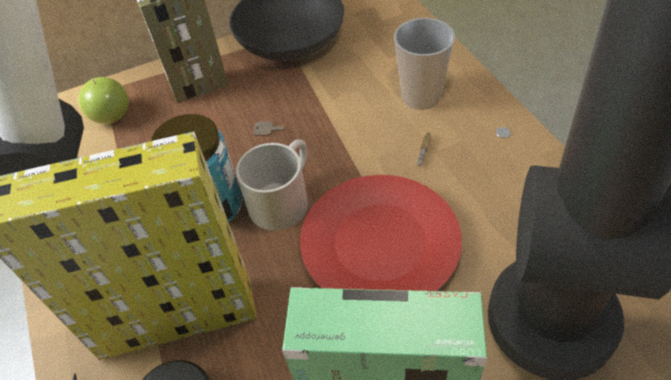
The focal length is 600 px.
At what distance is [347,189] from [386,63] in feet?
0.92

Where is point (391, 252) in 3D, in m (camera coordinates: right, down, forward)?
(0.070, 0.079, 0.743)

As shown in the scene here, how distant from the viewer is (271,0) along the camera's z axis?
3.473ft

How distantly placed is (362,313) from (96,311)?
304 millimetres

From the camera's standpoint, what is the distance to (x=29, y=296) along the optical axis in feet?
2.46

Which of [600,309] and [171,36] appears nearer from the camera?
[600,309]

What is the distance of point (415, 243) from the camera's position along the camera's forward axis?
749 mm

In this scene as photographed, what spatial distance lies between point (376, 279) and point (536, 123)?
1.144 ft

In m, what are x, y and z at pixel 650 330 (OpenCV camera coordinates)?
(0.350, 0.156, 0.661)

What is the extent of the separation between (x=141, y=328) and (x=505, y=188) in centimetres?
49.0

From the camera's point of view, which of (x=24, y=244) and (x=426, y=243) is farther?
(x=426, y=243)

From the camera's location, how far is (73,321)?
61.6cm

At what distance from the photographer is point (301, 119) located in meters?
0.91

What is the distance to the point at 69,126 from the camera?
2.390 ft

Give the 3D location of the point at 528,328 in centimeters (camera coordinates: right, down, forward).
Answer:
(20.6, 14.8, 63.6)

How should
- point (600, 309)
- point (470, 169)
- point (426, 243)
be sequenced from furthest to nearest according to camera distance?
point (470, 169) > point (426, 243) > point (600, 309)

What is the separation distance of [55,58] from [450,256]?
76.1 centimetres

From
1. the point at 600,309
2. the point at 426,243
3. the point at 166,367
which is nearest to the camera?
the point at 600,309

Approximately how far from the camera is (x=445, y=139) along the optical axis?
33.92 inches

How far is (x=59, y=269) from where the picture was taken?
1.793ft

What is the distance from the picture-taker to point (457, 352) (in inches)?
17.52

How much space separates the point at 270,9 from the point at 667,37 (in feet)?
2.63

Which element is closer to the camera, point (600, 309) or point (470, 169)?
point (600, 309)
